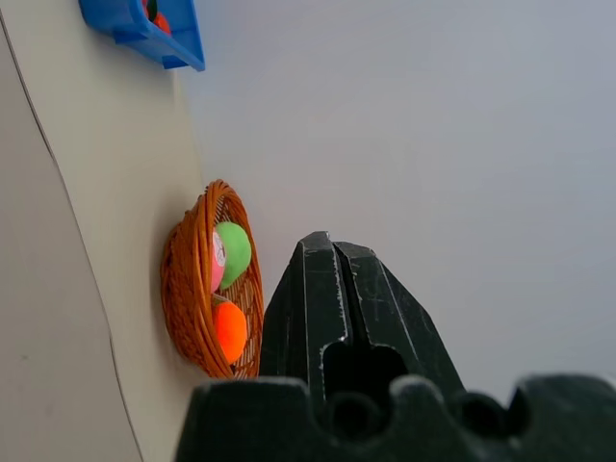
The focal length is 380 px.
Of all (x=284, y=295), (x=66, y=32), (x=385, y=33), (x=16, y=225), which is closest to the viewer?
(x=284, y=295)

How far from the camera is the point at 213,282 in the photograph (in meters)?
0.40

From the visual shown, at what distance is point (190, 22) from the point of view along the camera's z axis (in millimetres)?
515

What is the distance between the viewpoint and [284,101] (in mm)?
609

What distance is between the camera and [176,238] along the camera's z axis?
403mm

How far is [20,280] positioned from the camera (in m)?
0.22

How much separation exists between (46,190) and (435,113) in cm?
54.8

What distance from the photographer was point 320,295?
0.07 metres

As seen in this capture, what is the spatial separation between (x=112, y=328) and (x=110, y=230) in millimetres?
82

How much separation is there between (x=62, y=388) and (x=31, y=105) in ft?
0.62

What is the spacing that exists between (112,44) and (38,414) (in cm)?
34.1

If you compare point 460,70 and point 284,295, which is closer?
point 284,295

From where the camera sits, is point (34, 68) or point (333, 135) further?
point (333, 135)

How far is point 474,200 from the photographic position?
2.133 ft

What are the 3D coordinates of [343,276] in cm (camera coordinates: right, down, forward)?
(0.8, 0.9, 7.6)

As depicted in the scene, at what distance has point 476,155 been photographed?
633mm

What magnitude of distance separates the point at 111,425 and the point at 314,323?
0.971 feet

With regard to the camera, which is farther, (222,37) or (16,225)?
(222,37)

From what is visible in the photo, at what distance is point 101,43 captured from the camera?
0.36 metres

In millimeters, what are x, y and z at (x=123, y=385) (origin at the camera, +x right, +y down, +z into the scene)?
(-147, 126, 302)

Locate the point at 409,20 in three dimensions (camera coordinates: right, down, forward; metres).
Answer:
(0.158, -0.317, 0.570)

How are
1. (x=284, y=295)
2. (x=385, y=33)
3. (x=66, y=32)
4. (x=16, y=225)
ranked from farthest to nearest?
(x=385, y=33)
(x=66, y=32)
(x=16, y=225)
(x=284, y=295)

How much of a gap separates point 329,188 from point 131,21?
0.38 metres
